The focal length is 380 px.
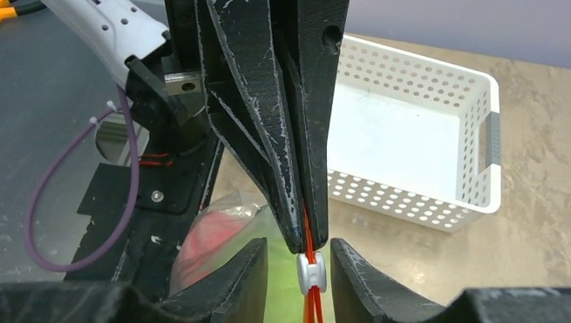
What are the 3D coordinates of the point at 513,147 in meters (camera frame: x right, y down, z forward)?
(0.330, -0.020, 0.527)

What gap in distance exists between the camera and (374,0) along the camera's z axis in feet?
1.989

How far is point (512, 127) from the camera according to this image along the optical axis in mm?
547

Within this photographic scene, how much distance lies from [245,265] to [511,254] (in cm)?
44.6

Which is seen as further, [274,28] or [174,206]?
[174,206]

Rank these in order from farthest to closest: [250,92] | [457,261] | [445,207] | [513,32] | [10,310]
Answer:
[513,32], [457,261], [445,207], [250,92], [10,310]

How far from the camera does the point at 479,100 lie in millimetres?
489

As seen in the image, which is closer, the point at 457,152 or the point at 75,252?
the point at 75,252

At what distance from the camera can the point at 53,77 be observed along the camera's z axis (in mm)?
528

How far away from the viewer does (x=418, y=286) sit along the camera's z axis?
41.6 centimetres

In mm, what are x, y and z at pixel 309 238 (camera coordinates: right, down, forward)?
(9, 30, 147)

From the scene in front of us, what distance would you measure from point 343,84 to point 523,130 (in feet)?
0.918

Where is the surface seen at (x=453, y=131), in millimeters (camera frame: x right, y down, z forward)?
(242, -44, 531)

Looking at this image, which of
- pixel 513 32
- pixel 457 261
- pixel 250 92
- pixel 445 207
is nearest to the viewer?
pixel 250 92

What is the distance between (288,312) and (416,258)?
26.1 cm

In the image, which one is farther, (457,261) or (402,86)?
(402,86)

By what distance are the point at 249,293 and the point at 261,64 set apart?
7.2 cm

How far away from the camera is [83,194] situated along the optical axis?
44.3cm

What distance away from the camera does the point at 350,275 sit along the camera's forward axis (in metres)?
0.102

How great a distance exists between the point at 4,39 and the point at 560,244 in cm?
80.5

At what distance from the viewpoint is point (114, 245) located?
414 millimetres

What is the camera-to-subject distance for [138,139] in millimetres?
479

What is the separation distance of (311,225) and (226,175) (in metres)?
0.341
